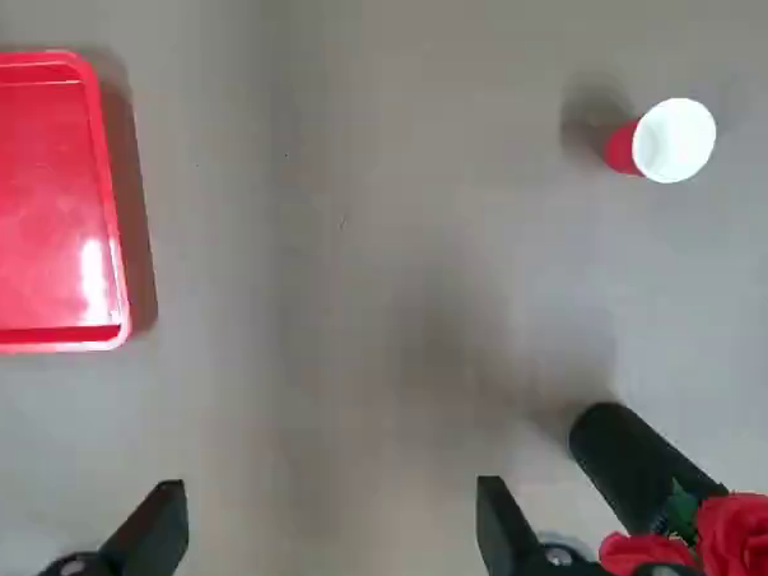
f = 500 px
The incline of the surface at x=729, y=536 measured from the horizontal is 87°.
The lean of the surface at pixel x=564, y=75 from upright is 90°.
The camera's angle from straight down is 10°.
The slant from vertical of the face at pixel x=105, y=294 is 89°.
